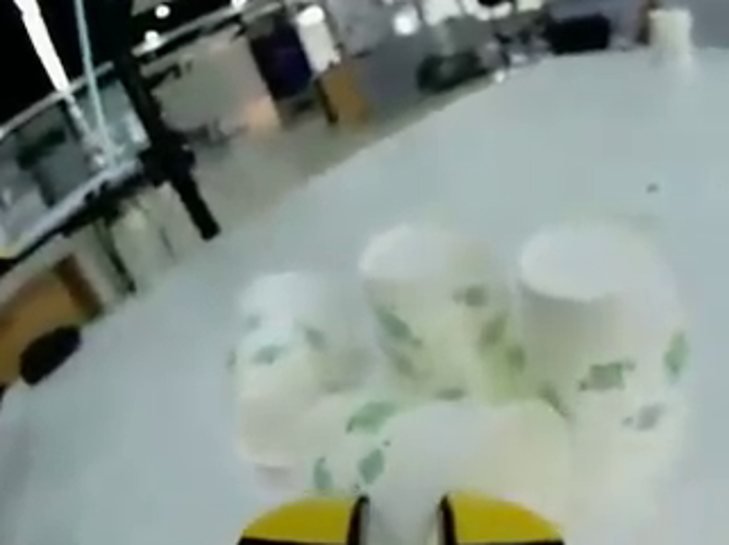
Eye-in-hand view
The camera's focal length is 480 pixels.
Q: Point (453, 64) to point (23, 223), how far?
(A) 308cm
(B) 610cm
(C) 1207cm
(D) 156cm
A: (B)
Q: How far does the camera sit from point (180, 46)?
(A) 289cm
(B) 150cm
(C) 554cm
(D) 78cm
A: (C)
Q: Depth reading at point (691, 223)?
(A) 16cm
(B) 26cm
A: (B)
Q: what depth is point (421, 446) at
(A) 24cm
(B) 13cm
A: (B)
Q: What distance is point (453, 64) from the camera at?
(A) 1030cm
(B) 1975cm
(C) 280cm
(D) 537cm
A: (D)
Q: Which sits in front relative to the camera, point (705, 82) or point (23, 223)?
(A) point (705, 82)
(B) point (23, 223)
A: (A)
